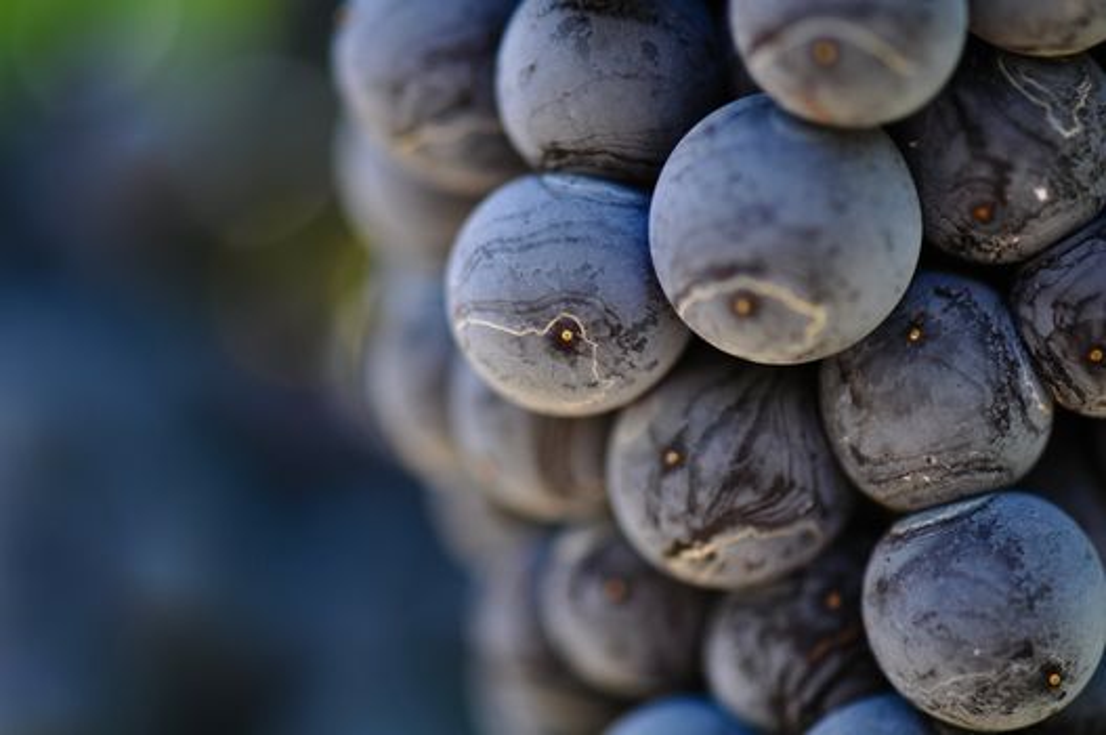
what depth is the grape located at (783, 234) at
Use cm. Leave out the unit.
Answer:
10.0
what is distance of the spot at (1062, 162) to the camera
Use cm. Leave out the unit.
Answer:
10.5
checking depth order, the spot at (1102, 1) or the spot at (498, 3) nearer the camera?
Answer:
spot at (1102, 1)
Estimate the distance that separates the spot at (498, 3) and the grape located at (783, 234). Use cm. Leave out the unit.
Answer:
3.2
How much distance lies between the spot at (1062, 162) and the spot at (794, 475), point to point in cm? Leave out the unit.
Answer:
2.3
